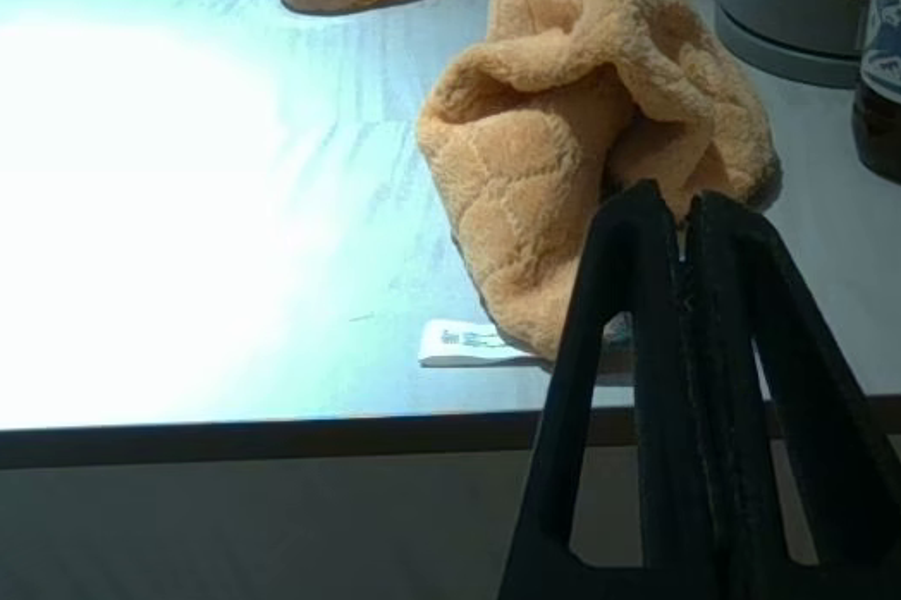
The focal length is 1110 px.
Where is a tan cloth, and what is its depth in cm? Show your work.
Position in the image: (592, 100)
Edges: (446, 210), (692, 10)
Size in pixels = √((692 - 446)² + (210 - 10)²) = 317 px
Physical size ≈ 13.1 cm
Depth = focal length × physical size / size in pixels = 1110 × 13.1 / 317 = 45.9 cm
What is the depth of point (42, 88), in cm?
56.5
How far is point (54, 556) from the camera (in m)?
0.412
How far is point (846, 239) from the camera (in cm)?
45.1
